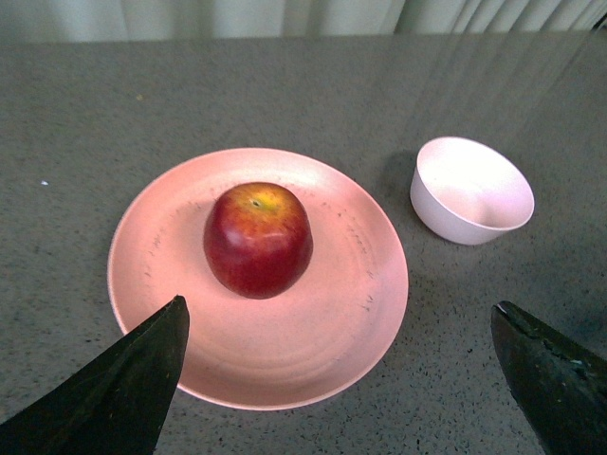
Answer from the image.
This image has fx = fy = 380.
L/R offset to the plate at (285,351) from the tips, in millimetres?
21 millimetres to the left
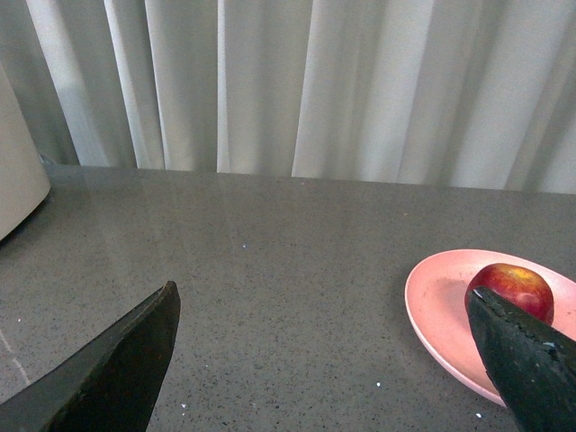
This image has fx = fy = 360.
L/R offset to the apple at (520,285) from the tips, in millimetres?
220 millimetres to the right
